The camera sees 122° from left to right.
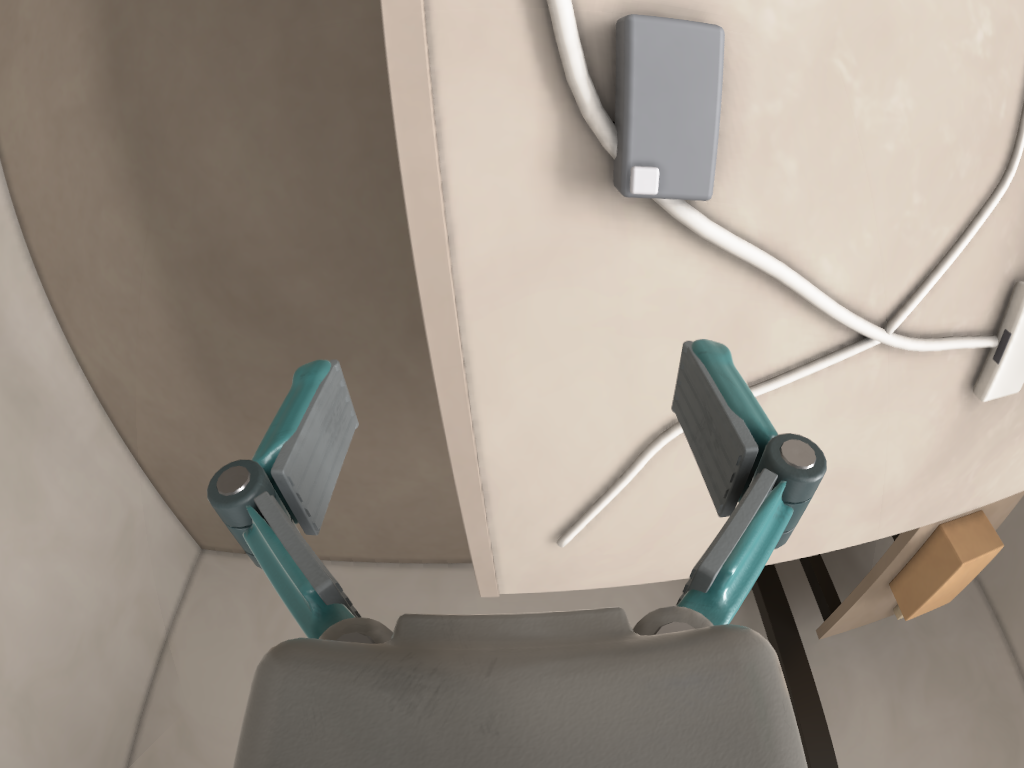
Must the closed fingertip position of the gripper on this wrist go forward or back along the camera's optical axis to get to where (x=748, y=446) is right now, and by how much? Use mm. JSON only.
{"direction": "back", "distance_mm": 43}

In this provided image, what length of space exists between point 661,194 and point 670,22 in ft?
0.399

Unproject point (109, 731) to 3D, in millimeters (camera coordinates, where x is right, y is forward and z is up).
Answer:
(-1571, 1032, -1356)

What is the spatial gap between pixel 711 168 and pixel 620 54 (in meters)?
0.100

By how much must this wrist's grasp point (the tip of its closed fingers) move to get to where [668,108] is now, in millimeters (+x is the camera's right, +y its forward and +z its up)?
(103, 131, 180)

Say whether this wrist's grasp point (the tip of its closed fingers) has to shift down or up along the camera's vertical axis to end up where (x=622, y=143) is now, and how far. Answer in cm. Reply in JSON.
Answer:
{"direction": "up", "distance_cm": 16.0}

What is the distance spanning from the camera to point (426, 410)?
1.430 metres

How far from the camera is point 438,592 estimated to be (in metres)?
1.835

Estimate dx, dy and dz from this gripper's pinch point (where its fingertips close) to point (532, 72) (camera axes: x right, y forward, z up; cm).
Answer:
(1.4, 14.7, 21.5)

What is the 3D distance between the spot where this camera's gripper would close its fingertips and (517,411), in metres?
0.331

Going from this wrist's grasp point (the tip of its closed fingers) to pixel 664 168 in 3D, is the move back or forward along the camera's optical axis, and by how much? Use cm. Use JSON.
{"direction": "forward", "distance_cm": 15.6}

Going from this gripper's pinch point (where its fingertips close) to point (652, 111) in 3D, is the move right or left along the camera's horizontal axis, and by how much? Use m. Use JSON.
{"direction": "right", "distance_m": 0.092}

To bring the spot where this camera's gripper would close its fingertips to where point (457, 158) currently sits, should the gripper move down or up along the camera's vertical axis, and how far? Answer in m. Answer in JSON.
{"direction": "up", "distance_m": 0.164}

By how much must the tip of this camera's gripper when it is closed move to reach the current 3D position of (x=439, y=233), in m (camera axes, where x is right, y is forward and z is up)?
(-0.055, 0.215, 0.115)

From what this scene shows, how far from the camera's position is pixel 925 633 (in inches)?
52.57

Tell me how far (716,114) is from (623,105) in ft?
0.213

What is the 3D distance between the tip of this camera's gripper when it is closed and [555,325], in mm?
279

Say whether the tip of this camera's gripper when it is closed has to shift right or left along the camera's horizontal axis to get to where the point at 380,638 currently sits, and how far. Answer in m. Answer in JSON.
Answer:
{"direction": "left", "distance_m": 0.020}

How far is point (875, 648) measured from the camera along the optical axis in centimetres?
136.3

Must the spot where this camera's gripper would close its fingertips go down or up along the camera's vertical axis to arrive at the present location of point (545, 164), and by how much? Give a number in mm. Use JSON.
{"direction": "up", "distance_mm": 160}
